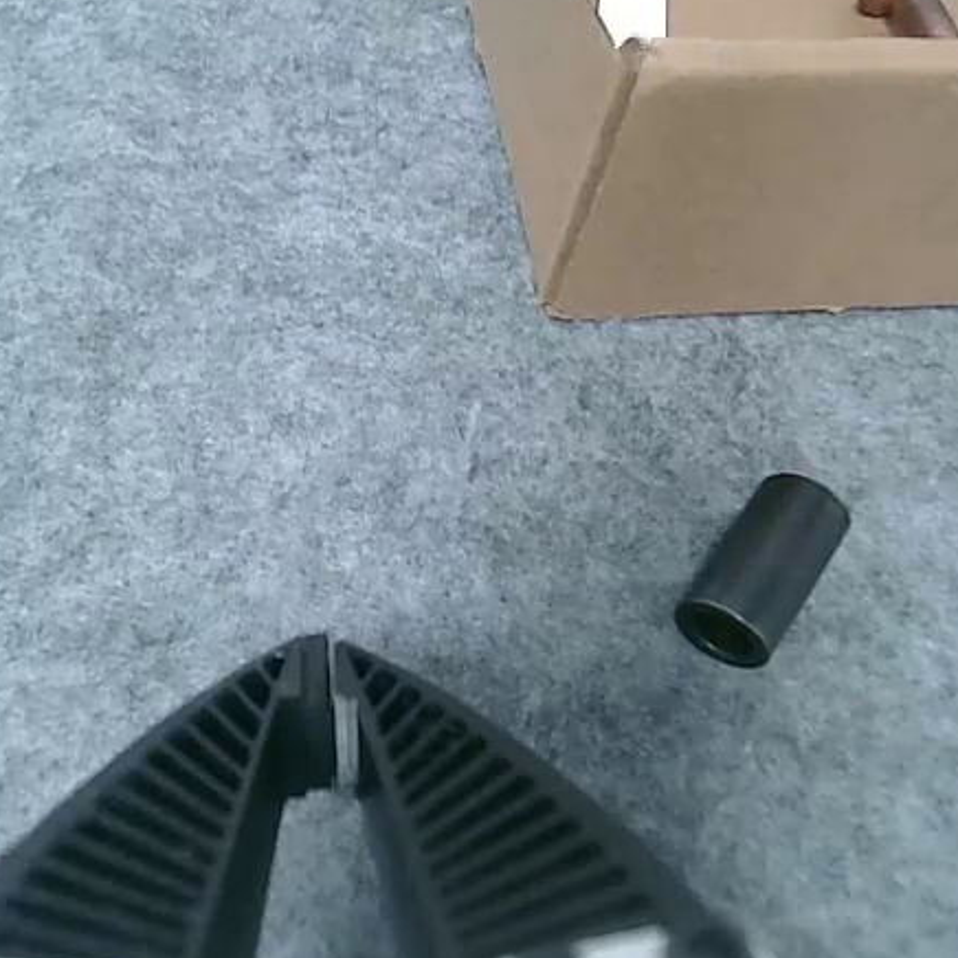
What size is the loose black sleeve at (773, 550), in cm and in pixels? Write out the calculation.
Physical size ≈ 3.8 cm
Opposite edges: (708, 655), (816, 482)
Apparent size = √((816 − 708)² + (655 − 482)²) = 204 px
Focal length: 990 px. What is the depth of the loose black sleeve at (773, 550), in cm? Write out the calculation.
Distance from the camera = focal length × physical size ÷ apparent size = 990 × 3.8 ÷ 204 = 18.4 cm
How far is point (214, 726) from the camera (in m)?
0.109
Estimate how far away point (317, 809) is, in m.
0.166
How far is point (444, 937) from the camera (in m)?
0.080
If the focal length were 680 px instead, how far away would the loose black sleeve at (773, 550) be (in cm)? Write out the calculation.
Distance from the camera = focal length × physical size ÷ apparent size = 680 × 3.8 ÷ 204 = 12.7 cm
